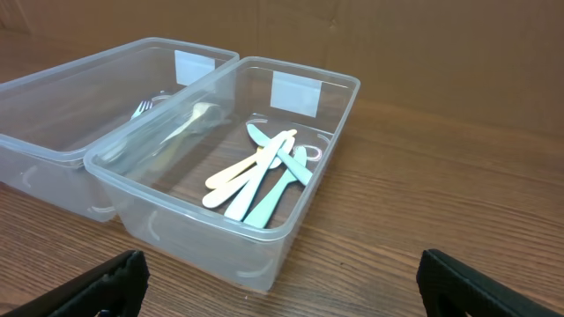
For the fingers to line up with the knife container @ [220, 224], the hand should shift 4 centimetres left.
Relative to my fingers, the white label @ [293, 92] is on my right.
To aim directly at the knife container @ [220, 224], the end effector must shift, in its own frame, down.
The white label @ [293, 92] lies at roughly 46 centimetres from the camera.
